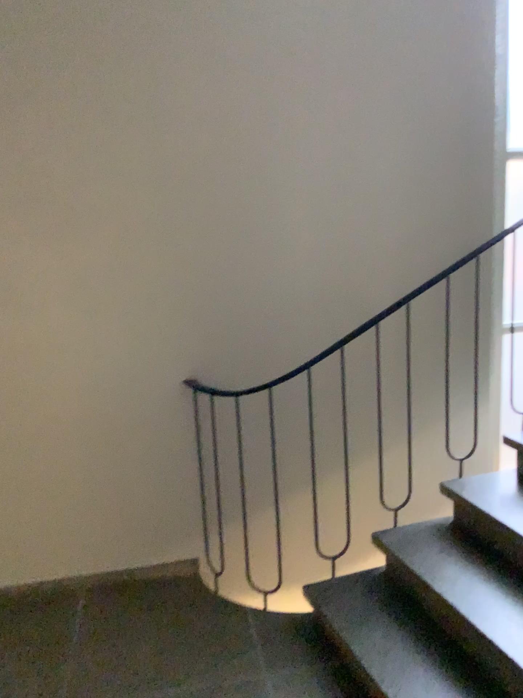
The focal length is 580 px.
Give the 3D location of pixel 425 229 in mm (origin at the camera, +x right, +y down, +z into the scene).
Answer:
(745, -508, 2604)

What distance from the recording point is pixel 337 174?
2479 millimetres

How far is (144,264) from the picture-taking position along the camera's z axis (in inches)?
93.8

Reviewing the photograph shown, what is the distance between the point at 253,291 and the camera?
98.0 inches

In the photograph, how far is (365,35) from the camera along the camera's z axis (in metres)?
2.41

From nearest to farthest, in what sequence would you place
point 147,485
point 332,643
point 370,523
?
point 332,643, point 147,485, point 370,523

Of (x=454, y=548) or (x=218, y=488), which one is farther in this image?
(x=218, y=488)

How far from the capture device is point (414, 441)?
9.00 ft

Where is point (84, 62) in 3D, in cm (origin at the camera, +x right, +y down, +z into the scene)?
(-68, -107, 222)

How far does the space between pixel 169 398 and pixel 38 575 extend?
0.94m

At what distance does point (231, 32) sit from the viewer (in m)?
2.31

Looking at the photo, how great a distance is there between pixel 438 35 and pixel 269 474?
2.06 meters

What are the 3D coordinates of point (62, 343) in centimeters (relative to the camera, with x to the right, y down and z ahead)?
(-81, 1, 236)

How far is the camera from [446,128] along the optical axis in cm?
255

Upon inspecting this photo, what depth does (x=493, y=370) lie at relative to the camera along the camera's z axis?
2.49 m

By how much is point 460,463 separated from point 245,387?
1.00 meters

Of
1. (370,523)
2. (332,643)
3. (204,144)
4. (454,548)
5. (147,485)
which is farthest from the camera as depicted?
(370,523)

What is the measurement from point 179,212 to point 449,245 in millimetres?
1234

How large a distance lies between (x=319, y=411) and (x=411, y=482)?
0.60 meters

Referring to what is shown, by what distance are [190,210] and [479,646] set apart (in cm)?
187

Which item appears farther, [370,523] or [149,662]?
[370,523]

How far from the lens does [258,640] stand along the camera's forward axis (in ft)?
6.98
